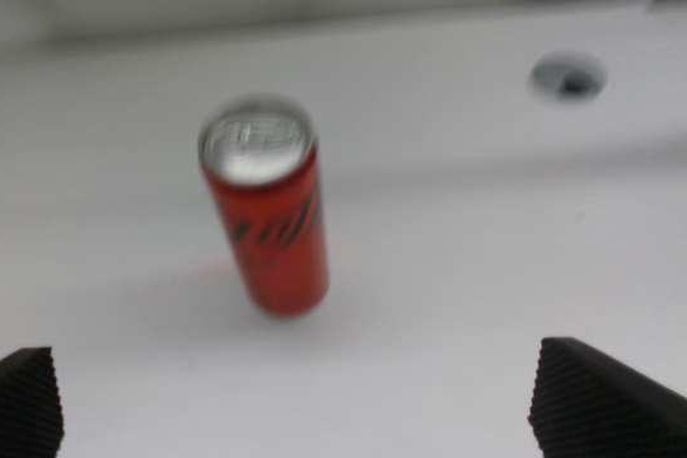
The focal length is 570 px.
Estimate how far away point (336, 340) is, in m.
0.36
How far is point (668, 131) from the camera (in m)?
0.42
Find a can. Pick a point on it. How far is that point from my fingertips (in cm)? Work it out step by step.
Where the fingertips would meet: at (308, 388), depth ~ 11.9 cm
Can: at (269, 202), depth ~ 24.9 cm
Forward = object depth - fingertip depth = 24.9 - 11.9 = 13.0 cm
Right of the fingertips ~ -0.9 cm
Down from the fingertips ~ -4.5 cm
Total distance = sqrt(forward**2 + right**2 + down**2) = sqrt(13.0**2 + (-0.9)**2 + (-4.5)**2) = 13.8 cm
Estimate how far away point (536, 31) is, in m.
0.50
